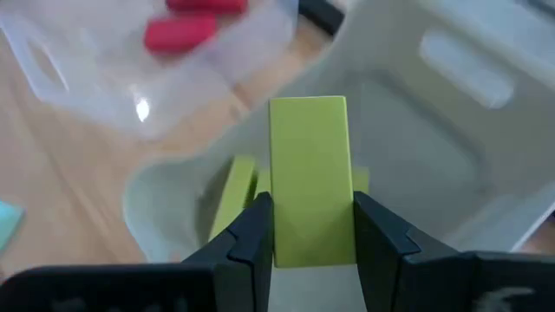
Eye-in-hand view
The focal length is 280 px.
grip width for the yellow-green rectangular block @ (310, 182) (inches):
1.1
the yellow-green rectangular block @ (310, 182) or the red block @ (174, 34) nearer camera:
yellow-green rectangular block
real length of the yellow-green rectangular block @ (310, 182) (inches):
2.4
